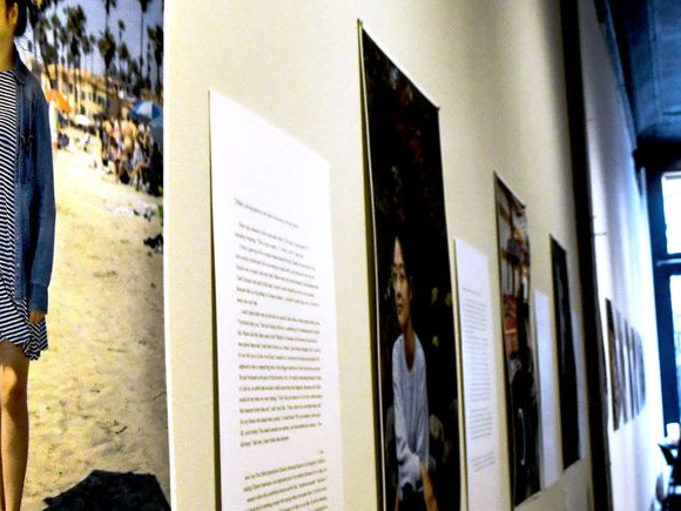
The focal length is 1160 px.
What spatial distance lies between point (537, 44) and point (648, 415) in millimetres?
10478

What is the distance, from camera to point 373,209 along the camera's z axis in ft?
6.32

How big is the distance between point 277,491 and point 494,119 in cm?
224

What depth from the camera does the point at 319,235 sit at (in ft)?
5.35

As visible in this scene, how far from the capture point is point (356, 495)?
1.76 m

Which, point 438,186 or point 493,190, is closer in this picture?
point 438,186

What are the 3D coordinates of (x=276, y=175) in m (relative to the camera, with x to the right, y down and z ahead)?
(-0.08, -0.10, 1.45)

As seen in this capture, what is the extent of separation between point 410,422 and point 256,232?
81 centimetres

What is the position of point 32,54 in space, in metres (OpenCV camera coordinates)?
(-0.24, -0.16, 0.91)

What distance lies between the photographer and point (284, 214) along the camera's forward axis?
1.48 m

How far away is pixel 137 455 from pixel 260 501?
1.06 feet

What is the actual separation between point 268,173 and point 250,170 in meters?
0.06

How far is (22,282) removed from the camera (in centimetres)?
88

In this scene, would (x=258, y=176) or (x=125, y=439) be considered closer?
(x=125, y=439)

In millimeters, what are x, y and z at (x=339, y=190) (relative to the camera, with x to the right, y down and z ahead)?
(-1, -101, 1799)

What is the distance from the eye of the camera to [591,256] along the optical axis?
617 centimetres

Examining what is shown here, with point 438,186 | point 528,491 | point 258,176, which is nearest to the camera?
point 258,176

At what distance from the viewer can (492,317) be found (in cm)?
310

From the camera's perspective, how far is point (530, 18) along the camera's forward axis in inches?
180

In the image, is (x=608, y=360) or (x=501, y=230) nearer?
(x=501, y=230)

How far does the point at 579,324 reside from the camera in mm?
5919

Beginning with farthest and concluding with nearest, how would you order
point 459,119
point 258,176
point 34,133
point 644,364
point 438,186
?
1. point 644,364
2. point 459,119
3. point 438,186
4. point 258,176
5. point 34,133

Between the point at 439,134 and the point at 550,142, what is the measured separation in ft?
8.79
